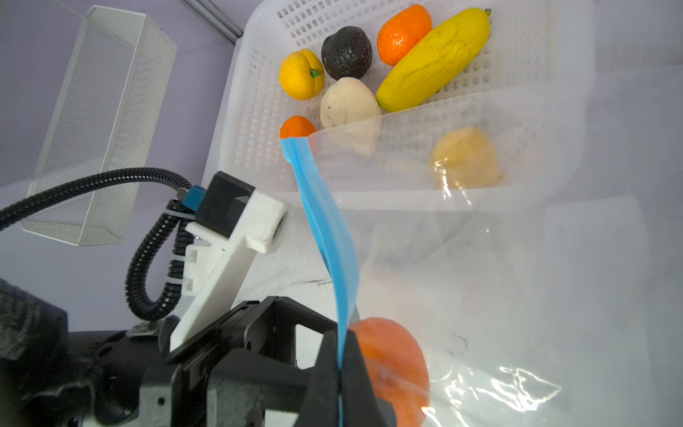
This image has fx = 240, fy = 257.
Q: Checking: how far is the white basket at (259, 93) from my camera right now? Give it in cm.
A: 35.4cm
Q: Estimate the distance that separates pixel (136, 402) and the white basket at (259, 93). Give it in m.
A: 0.343m
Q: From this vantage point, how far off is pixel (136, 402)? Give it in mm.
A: 115mm
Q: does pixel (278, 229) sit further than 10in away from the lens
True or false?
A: false
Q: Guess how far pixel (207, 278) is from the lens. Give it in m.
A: 0.138m
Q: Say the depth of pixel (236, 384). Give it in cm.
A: 9.1cm
